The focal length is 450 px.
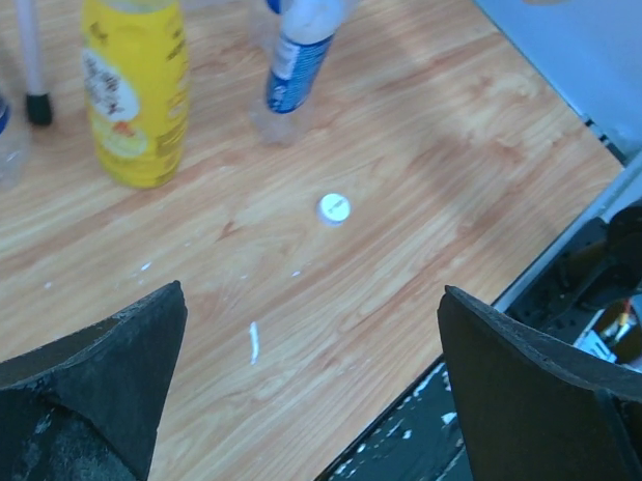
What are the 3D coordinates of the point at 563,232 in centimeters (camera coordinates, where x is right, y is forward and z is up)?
(28.5, 52.6, 0.9)

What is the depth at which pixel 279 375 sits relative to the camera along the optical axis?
359 millimetres

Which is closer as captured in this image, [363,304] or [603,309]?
[363,304]

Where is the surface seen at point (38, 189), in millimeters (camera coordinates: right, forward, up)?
(-227, 356, 41)

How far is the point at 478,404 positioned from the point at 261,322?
0.273 metres

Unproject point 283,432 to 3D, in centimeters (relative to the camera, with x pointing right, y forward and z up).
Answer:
(-2.9, 34.3, -14.8)

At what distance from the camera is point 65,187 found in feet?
1.191

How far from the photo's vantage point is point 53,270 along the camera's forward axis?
33.6cm

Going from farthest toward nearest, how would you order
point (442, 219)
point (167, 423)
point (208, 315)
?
point (442, 219), point (208, 315), point (167, 423)

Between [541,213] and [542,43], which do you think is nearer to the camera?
[541,213]

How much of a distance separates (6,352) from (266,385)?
0.607 feet

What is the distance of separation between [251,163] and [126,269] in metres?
0.150

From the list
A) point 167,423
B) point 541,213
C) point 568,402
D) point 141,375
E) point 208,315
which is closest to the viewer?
point 568,402

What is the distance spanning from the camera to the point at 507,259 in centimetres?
48.1

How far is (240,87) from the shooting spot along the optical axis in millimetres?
457

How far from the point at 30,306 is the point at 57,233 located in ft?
0.195

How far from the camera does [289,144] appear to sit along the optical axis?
0.443 m

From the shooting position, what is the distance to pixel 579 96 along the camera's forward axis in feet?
2.233

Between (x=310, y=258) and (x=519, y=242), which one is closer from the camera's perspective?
(x=310, y=258)

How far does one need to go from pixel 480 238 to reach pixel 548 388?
41.9 cm

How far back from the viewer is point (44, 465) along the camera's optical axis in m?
0.070

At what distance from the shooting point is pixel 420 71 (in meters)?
0.553

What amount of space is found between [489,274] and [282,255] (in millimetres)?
219
